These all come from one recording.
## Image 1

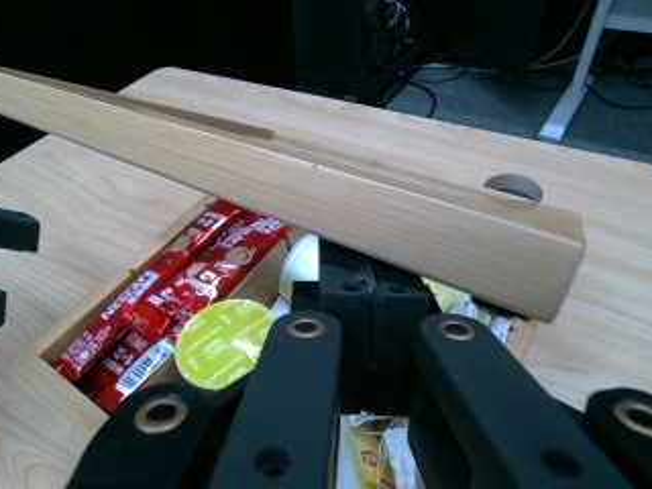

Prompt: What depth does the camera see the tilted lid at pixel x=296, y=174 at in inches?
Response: 3.5 inches

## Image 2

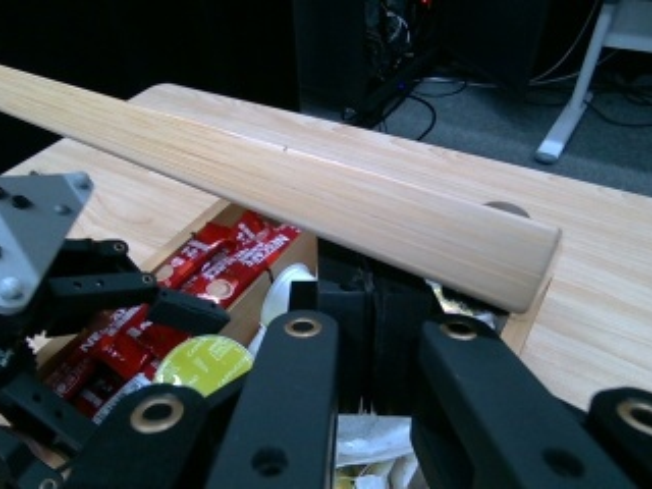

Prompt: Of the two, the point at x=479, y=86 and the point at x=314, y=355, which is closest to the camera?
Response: the point at x=314, y=355

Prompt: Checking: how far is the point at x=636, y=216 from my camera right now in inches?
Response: 15.0 inches

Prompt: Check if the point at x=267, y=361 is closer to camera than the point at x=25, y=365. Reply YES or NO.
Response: YES

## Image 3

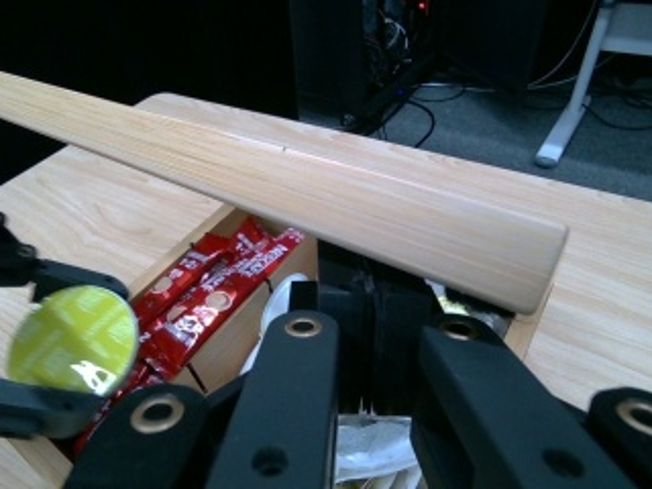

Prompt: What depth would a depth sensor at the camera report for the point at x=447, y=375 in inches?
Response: 2.5 inches

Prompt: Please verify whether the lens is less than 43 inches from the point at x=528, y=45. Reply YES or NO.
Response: NO

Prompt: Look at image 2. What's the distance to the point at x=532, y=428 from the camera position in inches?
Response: 2.0 inches

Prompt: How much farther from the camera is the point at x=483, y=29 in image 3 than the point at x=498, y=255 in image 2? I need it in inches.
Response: 60.7 inches

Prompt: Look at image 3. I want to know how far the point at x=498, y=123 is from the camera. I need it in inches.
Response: 66.3 inches

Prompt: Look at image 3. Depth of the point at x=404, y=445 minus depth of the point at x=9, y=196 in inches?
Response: -12.3 inches

